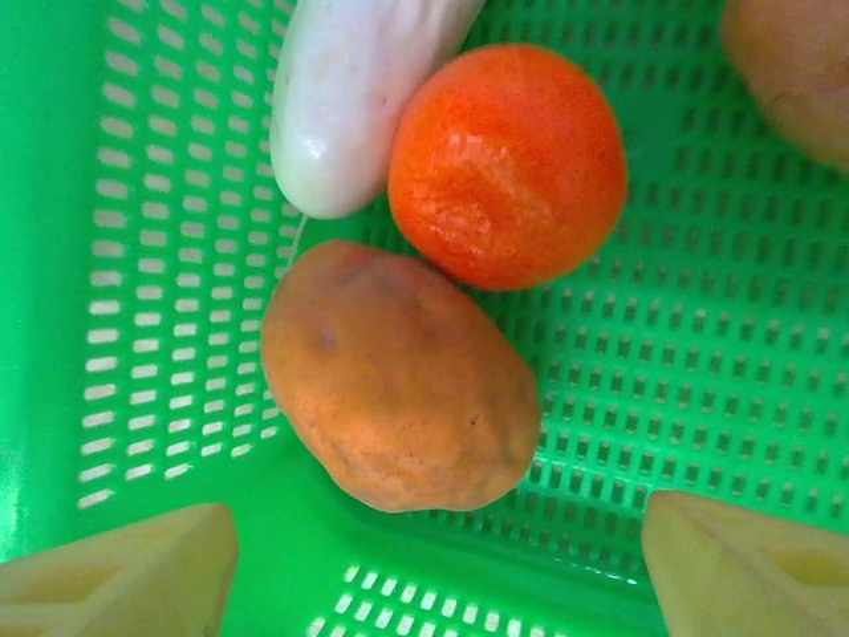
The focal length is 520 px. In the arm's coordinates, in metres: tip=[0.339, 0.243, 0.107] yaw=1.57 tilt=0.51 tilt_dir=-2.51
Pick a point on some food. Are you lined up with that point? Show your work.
Food: pixel (508, 171)
Spot straight below the gripper: (483, 462)
Offset right in the image ~ 0.009 m
Offset up in the image ~ 0.069 m
Image right, in the arm's axes = (cos(yaw), sin(yaw)) = (cos(1.57), sin(1.57)) = (0.001, 1.000)
Image up, in the arm's axes = (-sin(yaw), cos(yaw)) = (-1.000, 0.001)
Move = offset right * image right + offset up * image up = 0.009 * (0.001, 1.000) + 0.069 * (-1.000, 0.001) = (-0.069, 0.009) m
Goal = tip + move = (0.339, 0.243) + (-0.069, 0.009) = (0.270, 0.252) m
Distance to move = sqrt((-0.069)**2 + 0.009**2) = 0.070 m
Lined up (within 0.02 m)? 0.070 >= 0.02, so no
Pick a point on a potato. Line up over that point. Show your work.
Potato: pixel (399, 384)
Spot straight below the gripper: (483, 462)
Offset right in the image ~ -0.018 m
Offset up in the image ~ 0.020 m
Image right, in the arm's axes = (cos(yaw), sin(yaw)) = (cos(1.57), sin(1.57)) = (0.001, 1.000)
Image up, in the arm's axes = (-sin(yaw), cos(yaw)) = (-1.000, 0.001)
Move = offset right * image right + offset up * image up = -0.018 * (0.001, 1.000) + 0.020 * (-1.000, 0.001) = (-0.020, -0.018) m
Goal = tip + move = (0.339, 0.243) + (-0.020, -0.018) = (0.319, 0.225) m
Distance to move = sqrt((-0.020)**2 + (-0.018)**2) = 0.027 m
Lined up already (within 0.02 m)? 0.027 >= 0.02, so no
